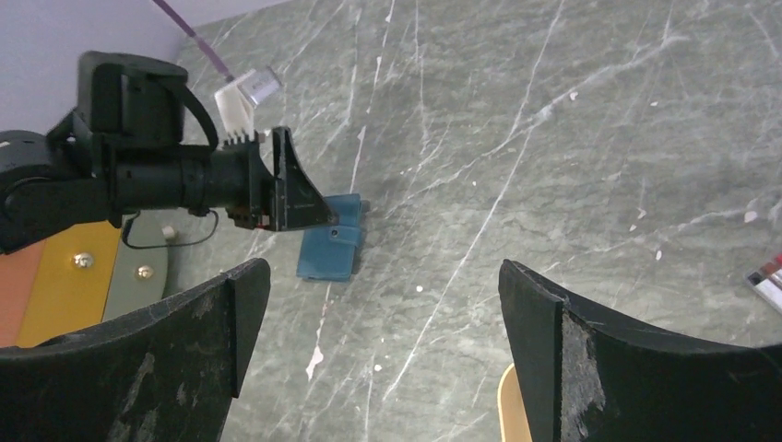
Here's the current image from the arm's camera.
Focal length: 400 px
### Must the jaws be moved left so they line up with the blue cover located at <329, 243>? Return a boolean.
True

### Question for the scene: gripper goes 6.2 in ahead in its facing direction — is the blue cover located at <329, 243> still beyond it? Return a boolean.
True

